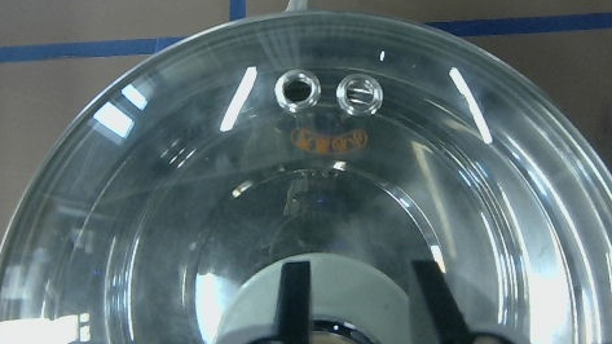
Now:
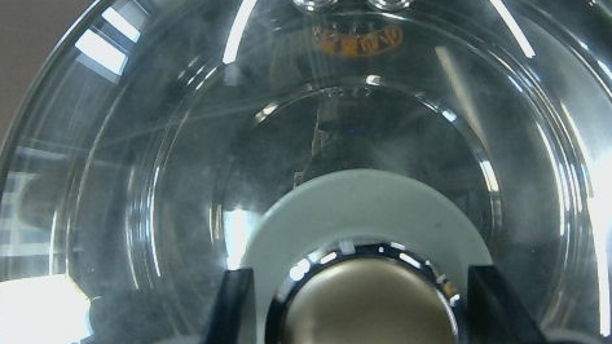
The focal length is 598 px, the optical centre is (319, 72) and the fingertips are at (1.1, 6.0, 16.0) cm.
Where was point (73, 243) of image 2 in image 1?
[63, 292]
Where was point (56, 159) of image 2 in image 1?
[62, 214]
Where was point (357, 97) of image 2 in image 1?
[326, 178]
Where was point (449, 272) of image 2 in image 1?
out of view
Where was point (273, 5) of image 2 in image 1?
[261, 103]
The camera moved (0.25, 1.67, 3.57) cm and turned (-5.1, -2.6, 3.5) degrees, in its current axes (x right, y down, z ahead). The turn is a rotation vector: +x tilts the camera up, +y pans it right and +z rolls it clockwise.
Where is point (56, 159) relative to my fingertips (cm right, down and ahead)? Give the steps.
In image 1: (62, 214)
Lens distortion: small
Without the rotation = (62, 214) rotated by (5.1, 2.6, -3.5) degrees = (105, 171)
Disparity in x = 105 − 56 = 49 px
Pixels from centre = 105 − 319 = -214 px
Depth = (focal length × move right − pixels from centre × move ahead) / disparity = (598 × 0.25 − (-214) × 3.57) / 49 = (149.5 − (-763.98)) / 49 = 913.48 / 49 = 18.6 cm
Right of the camera = (x − centre x) × depth / focal length = (56 − 319) × 18.6 / 598 = -8.2 cm
Down from the camera = (y − centre y) × depth / focal length = (159 − 72) × 18.6 / 598 = 2.7 cm
Offset = (right, down, depth) − fingertips = (-8.2, 2.7, 18.6) − (1.1, 6.0, 16.0) = (-9.3, -3.3, 2.6) cm
If I closed now, would that point be between the fingertips? no
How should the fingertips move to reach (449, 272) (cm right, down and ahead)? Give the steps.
In image 1: out of view, so can't triangulate
Depth ≈ 14.6 cm
Right of the camera = (x − centre x) × depth / focal length = (449 − 319) × 14.6 / 598 = 3.2 cm
Down from the camera = (y − centre y) × depth / focal length = (272 − 72) × 14.6 / 598 = 4.9 cm
Offset = (right, down, depth) − fingertips = (3.2, 4.9, 14.6) − (1.1, 6.0, 16.0) = (2.1, -1.1, -1.4) cm
If I closed now, would that point be between the fingertips? maybe
